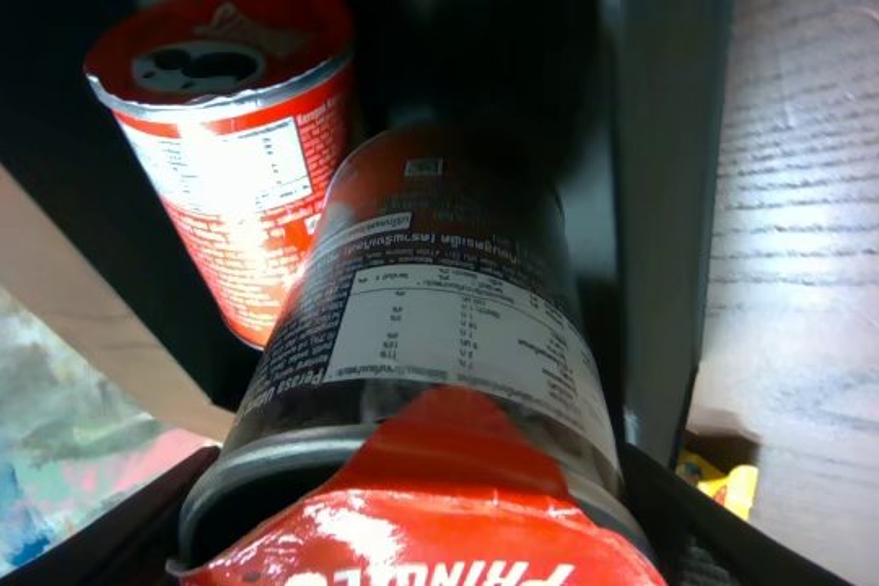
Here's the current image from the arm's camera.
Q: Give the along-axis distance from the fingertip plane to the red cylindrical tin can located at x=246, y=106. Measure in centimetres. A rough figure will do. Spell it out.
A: five centimetres
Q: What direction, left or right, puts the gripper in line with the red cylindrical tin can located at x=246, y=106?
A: left
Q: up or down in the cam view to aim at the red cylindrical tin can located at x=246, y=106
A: up
